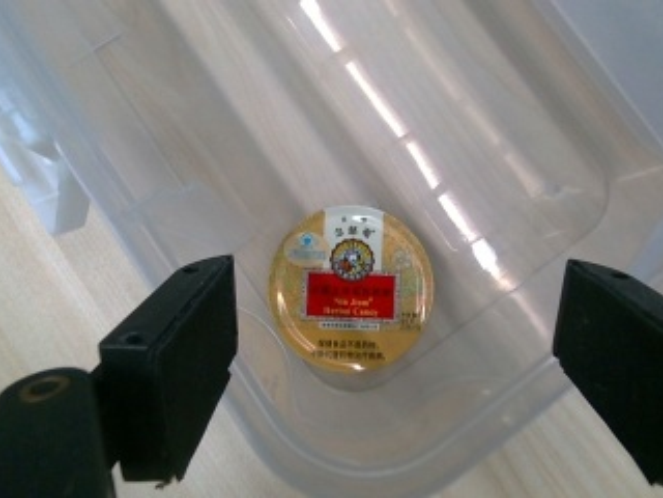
### How far is the tin located at (351, 287) from where the picture was taken? Use a full sentence.
The camera is separated from the tin located at (351, 287) by 189 millimeters.

### How far from the camera would you say pixel (519, 146) is? Use a full sentence.
Seen from the camera, pixel (519, 146) lies at a depth of 223 millimeters.

### Find the depth of pixel (322, 409). Use a full sentence.
Looking through the camera, pixel (322, 409) is about 209 millimeters away.

